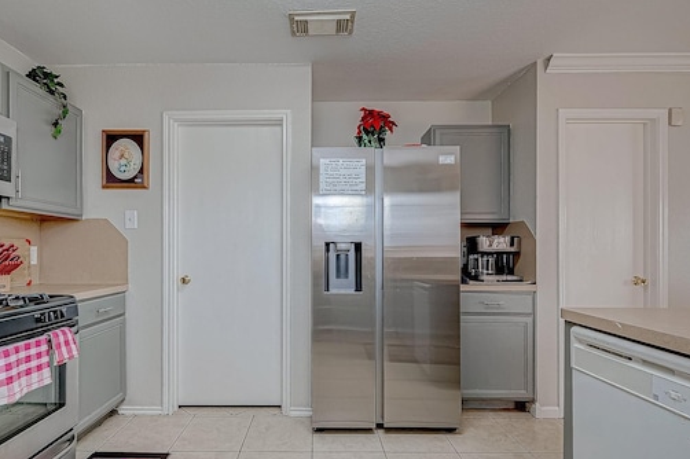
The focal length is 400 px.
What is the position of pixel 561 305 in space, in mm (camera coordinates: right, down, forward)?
(1516, 547, 2917)

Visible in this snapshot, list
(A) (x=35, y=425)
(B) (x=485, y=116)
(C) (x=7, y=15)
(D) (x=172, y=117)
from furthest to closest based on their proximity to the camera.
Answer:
1. (B) (x=485, y=116)
2. (D) (x=172, y=117)
3. (C) (x=7, y=15)
4. (A) (x=35, y=425)

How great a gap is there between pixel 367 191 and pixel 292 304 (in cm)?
94

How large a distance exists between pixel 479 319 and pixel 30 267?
10.2 ft

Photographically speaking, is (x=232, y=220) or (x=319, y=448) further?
(x=232, y=220)

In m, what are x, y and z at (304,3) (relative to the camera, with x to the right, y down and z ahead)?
(-0.22, -1.19, 2.14)

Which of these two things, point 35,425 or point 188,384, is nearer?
point 35,425

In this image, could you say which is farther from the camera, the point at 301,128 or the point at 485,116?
the point at 485,116

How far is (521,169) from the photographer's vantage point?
3.14 metres

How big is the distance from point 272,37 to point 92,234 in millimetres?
1793

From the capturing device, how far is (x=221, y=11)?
216cm

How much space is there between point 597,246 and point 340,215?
194cm

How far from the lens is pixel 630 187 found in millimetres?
3065

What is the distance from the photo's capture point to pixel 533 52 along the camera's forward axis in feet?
9.30

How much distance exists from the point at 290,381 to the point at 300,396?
0.13 meters

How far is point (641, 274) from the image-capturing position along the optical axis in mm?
3022

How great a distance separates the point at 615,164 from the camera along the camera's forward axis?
3.07 metres

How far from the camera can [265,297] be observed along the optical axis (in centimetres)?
283

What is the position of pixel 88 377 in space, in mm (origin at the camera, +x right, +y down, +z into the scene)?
(-1492, 860, 2152)

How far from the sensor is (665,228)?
298 centimetres

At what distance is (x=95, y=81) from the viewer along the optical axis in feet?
8.81

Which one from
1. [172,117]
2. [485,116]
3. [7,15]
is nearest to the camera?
[7,15]

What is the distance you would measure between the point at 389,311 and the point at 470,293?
2.37 feet
